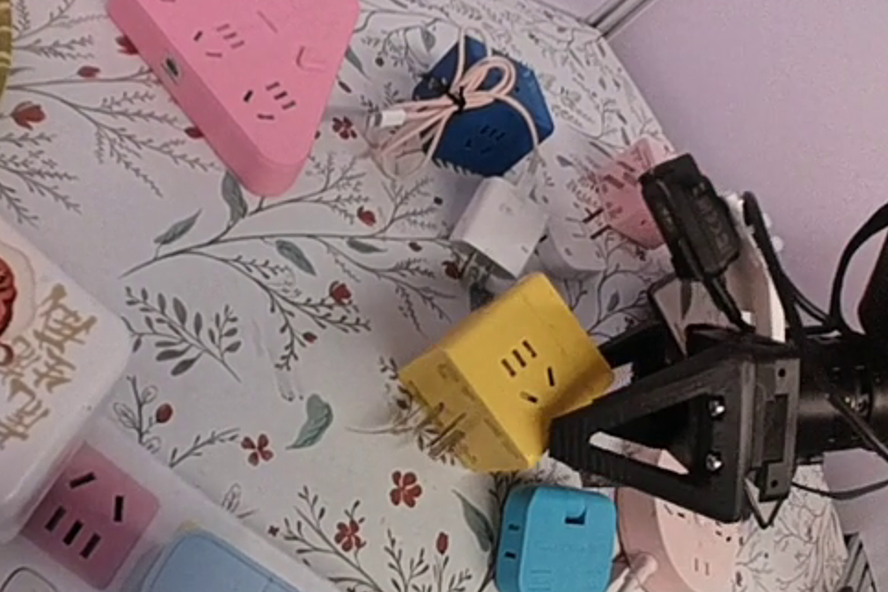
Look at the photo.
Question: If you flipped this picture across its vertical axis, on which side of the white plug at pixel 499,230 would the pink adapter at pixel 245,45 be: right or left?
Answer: right

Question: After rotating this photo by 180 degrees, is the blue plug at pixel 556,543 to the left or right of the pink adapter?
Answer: left

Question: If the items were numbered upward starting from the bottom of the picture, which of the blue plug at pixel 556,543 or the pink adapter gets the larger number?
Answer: the pink adapter

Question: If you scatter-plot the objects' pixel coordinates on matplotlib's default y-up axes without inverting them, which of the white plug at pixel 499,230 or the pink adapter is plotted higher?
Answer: the white plug

